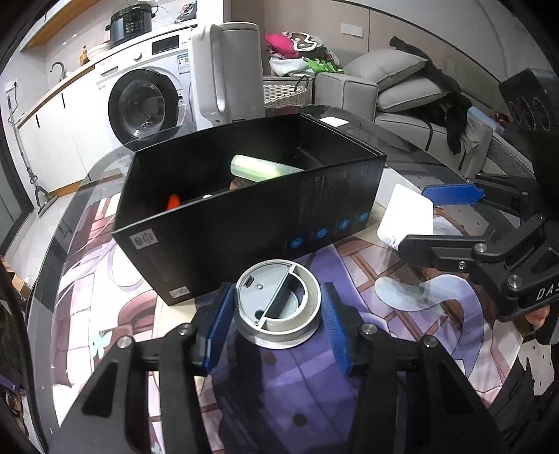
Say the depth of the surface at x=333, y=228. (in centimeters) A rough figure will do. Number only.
16

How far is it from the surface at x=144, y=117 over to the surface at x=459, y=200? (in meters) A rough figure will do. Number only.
1.39

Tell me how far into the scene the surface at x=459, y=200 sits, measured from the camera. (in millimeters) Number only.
136

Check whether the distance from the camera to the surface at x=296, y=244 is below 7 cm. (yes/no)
No

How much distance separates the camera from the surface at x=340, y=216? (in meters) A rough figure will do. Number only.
0.15

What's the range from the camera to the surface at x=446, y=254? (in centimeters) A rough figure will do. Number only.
8

